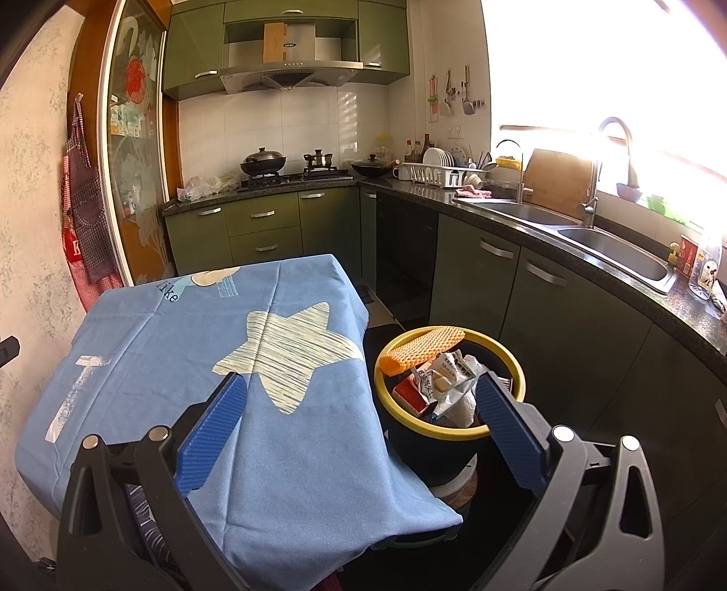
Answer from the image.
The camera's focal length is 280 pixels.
**Who is nearer to the camera, the yellow-rimmed dark trash bin located at (514, 363) or the surface at (255, 421)?**
The surface at (255, 421) is nearer the lens.

**What distance is the blue-clothed worktop located at (191, 345) from the camera at?**
Somewhere near 38.0 centimeters.

**How far away does the surface at (371, 296) sit from the point where this was shot?**
190.7 centimeters or so.

**Camera distance of the surface at (282, 183)?**
Close to 164.3 centimeters.

**In this photo, does the surface at (146, 203) lie less than 59 centimeters from the point the shot was taken from?**
No

